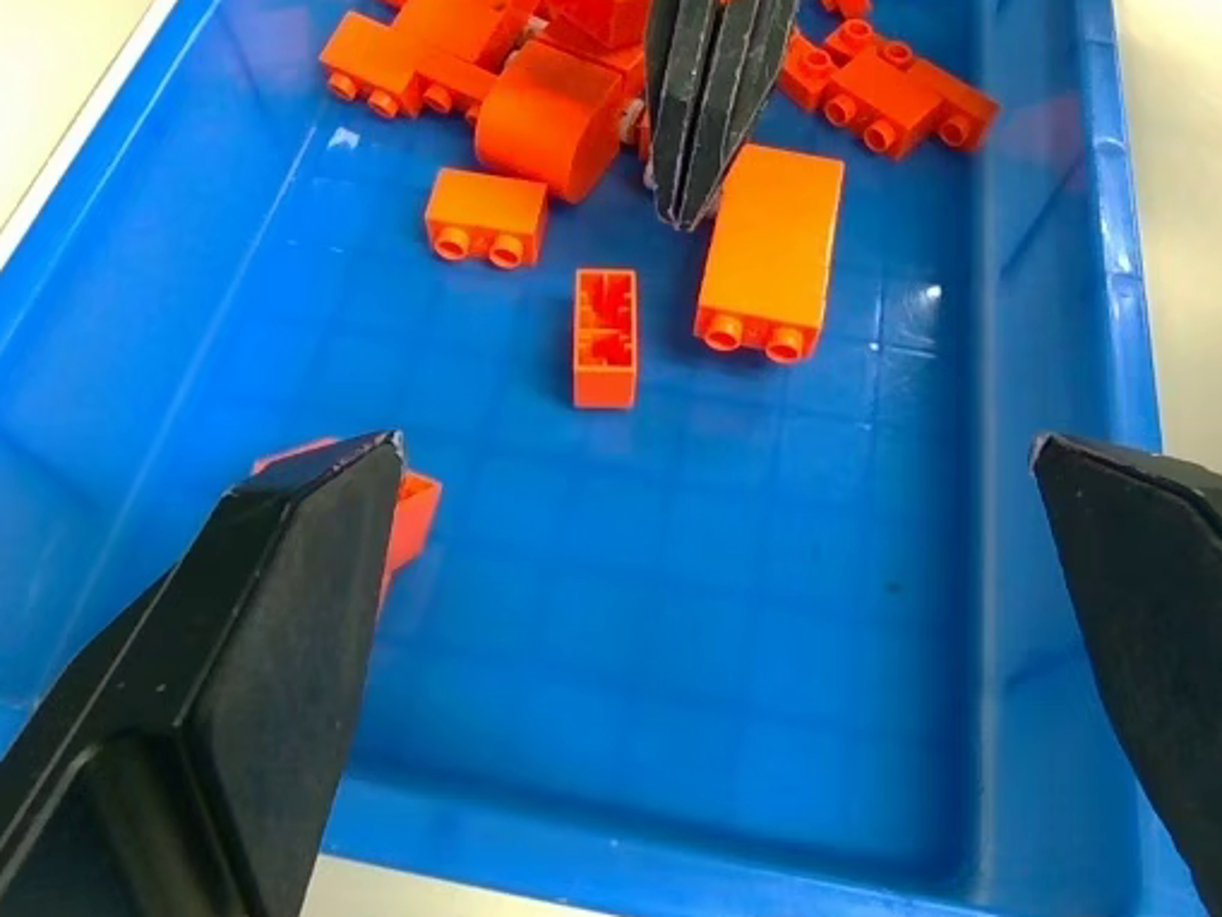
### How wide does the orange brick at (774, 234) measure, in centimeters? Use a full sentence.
Edge to edge, the orange brick at (774, 234) spans 2.9 cm.

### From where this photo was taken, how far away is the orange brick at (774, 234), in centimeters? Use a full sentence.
The orange brick at (774, 234) lies at roughly 23.0 cm from the camera.

